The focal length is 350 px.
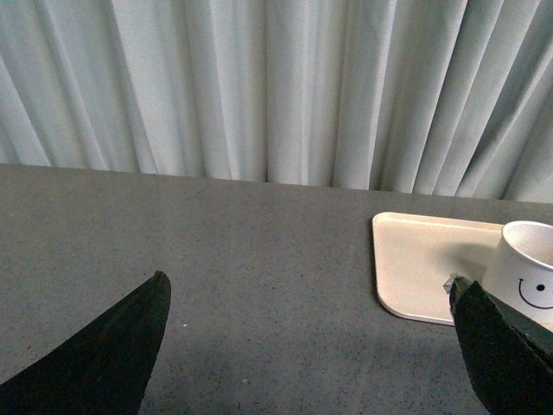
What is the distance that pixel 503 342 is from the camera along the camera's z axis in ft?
0.252

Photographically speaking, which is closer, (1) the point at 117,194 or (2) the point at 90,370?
(2) the point at 90,370

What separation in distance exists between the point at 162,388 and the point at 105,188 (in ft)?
1.535

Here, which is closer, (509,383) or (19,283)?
(509,383)

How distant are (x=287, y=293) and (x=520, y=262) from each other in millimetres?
250

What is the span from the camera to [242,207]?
0.612 m

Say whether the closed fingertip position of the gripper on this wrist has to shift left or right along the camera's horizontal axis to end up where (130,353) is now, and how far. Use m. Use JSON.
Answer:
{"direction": "left", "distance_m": 0.042}

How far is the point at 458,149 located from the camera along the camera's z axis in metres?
0.596

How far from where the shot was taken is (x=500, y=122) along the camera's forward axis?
1.855ft

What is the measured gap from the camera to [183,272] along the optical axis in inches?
17.83

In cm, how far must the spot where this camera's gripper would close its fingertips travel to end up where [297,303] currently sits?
31.9

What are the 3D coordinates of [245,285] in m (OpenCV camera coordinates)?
(-0.038, 0.092, 0.433)

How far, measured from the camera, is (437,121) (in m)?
0.570

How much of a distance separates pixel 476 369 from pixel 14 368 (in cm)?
40.1

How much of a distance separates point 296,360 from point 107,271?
0.275m

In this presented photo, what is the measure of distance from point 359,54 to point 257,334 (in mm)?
439

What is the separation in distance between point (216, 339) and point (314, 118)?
0.429 m

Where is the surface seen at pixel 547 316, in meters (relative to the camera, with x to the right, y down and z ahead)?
(0.277, 0.106, 0.349)

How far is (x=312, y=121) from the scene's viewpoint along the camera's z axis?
632 mm

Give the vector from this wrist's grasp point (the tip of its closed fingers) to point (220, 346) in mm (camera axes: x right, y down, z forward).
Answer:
(-66, 116, 252)

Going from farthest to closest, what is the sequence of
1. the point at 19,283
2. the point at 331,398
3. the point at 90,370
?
the point at 19,283 → the point at 331,398 → the point at 90,370

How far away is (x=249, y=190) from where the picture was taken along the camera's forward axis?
2.199 ft

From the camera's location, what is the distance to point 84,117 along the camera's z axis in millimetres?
650

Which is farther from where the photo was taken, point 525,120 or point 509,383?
point 525,120

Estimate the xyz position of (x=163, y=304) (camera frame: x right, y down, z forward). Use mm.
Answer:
(-31, 25, 94)

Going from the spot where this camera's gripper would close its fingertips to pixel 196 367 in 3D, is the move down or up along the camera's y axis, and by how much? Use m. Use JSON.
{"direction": "down", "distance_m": 0.128}

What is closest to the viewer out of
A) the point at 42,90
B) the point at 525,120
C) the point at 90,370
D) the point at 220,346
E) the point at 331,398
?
the point at 90,370
